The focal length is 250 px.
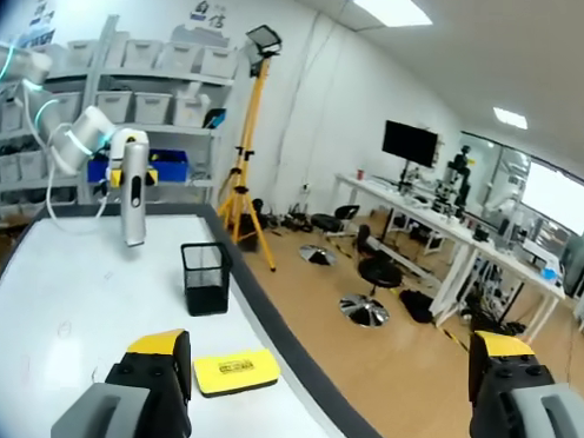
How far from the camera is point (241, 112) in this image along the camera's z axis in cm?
231.3

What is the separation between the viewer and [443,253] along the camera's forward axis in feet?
10.379

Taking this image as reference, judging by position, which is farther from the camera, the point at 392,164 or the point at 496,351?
the point at 392,164

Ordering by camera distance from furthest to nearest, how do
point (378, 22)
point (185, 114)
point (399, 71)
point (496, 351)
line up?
point (399, 71) → point (378, 22) → point (185, 114) → point (496, 351)

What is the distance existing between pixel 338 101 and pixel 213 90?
5.309 ft

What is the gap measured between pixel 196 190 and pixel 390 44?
305.5 centimetres

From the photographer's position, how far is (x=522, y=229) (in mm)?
1841

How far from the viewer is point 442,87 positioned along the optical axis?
10.888 feet

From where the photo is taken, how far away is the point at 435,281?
2.076 meters

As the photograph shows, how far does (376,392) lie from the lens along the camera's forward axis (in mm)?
1007

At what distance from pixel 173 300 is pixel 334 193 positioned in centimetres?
243.7

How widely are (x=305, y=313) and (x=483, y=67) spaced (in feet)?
11.475

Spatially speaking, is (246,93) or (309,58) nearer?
(246,93)

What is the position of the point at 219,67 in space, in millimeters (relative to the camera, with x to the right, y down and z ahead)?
(-635, -1223, 1700)

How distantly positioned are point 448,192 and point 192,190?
2.934 m

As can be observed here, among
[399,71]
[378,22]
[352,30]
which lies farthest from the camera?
[399,71]

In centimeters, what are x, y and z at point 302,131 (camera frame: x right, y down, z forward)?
(9.4, -101.3, 275.0)

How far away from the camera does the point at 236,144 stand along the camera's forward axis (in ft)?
7.910

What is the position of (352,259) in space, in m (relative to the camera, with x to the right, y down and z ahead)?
(0.609, 0.412, 2.438)

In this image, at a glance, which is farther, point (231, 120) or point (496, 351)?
point (231, 120)

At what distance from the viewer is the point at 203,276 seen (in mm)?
347

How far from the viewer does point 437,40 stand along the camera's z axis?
199.4 centimetres

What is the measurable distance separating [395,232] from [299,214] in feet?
4.950
